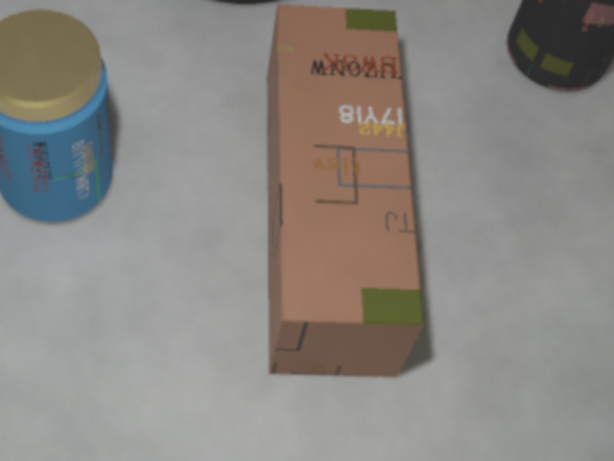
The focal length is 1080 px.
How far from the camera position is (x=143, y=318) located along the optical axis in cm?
57.2

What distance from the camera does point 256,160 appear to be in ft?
2.063

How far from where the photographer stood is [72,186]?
56.1 cm

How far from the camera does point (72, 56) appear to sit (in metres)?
0.512

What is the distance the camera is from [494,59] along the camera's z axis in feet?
2.254

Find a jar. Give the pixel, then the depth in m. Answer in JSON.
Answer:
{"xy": [45, 113], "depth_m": 0.503}

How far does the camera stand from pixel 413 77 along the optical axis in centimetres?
67.2

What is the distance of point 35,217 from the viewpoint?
58.4 cm

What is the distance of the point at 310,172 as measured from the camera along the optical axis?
548 mm
